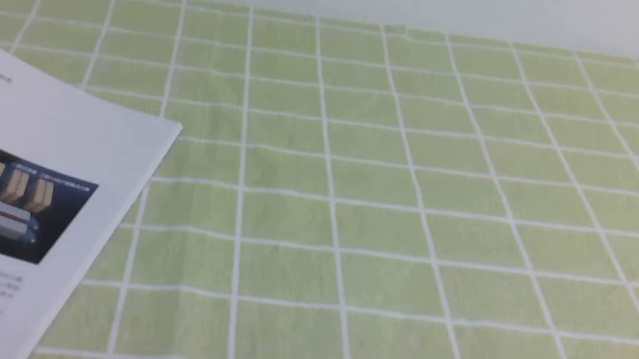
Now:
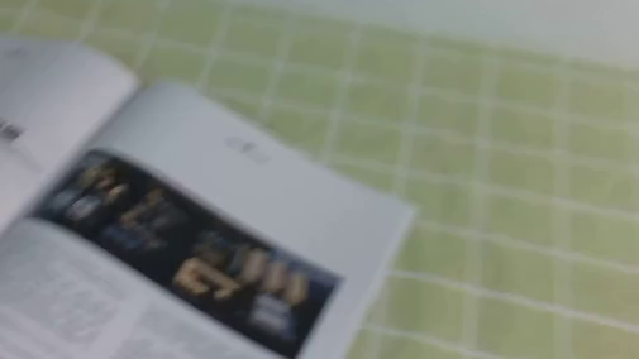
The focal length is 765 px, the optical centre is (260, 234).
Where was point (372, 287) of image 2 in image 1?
[131, 191]
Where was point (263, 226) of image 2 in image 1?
[0, 144]
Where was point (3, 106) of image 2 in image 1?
out of view
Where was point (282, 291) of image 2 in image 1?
[22, 199]
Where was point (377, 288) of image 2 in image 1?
[137, 192]
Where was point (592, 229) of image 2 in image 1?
[359, 137]
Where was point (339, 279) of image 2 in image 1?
[92, 187]
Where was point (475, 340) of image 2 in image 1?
[249, 229]
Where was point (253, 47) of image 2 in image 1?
out of view
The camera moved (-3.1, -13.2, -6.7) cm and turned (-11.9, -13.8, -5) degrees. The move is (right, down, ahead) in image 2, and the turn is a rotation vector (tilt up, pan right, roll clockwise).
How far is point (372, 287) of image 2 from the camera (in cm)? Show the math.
Match in image 1: (131, 191)
Lens distortion: small
Without the rotation = (131, 191) rotated by (11.9, 13.8, 5) degrees = (327, 25)
Shift in y = 25 − 287 = -262 px
Pixels from centre = 25 − 234 = -209 px
Depth = (focal length × move down − pixels from centre × move ahead) / shift = (765 × (-13.2) − (-209) × (-6.7)) / (-262) = (-10098 − 1400.3) / (-262) = -11498.3 / (-262) = 43.9 cm
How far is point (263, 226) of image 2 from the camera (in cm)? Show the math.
Match in image 1: (0, 144)
Lens distortion: small
Without the rotation = (0, 144) rotated by (11.9, 13.8, 5) degrees = (202, -30)
Shift in y = -30 − 226 = -256 px
Pixels from centre = -30 − 234 = -264 px
Depth = (focal length × move down − pixels from centre × move ahead) / shift = (765 × (-13.2) − (-264) × (-6.7)) / (-256) = (-10098 − 1768.8) / (-256) = -11866.8 / (-256) = 46.4 cm
